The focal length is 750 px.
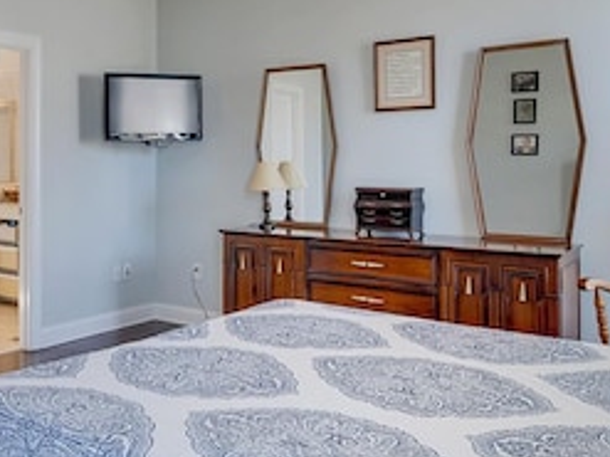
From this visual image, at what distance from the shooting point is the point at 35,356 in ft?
14.4

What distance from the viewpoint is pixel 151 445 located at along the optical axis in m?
1.33

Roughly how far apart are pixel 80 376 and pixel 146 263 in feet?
12.3

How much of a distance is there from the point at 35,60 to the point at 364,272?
233 cm

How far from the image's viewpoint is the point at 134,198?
5.24m

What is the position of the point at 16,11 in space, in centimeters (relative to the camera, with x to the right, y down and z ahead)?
(-174, -131, 421)

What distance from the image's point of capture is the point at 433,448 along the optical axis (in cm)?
140

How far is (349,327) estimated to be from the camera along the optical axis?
227 centimetres

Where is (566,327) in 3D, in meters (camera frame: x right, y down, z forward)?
(1.12, 0.42, 3.77)

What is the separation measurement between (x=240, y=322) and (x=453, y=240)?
2.08 meters

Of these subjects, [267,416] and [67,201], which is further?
[67,201]

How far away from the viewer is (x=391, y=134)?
4553 millimetres

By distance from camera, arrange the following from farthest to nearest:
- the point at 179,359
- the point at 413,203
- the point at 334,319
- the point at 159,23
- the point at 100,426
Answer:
1. the point at 159,23
2. the point at 413,203
3. the point at 334,319
4. the point at 179,359
5. the point at 100,426

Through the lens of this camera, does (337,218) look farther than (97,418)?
Yes

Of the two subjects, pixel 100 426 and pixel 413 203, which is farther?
pixel 413 203

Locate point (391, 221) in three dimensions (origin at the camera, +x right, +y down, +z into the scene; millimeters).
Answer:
(439, -53, 4359)

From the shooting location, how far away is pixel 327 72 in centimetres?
471

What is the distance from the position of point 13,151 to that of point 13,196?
20.4 inches

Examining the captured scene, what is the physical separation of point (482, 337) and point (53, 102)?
3255 mm

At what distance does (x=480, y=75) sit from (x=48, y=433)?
11.1 feet

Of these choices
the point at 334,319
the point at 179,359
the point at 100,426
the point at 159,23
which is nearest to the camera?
the point at 100,426

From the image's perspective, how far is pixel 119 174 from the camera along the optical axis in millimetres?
5096
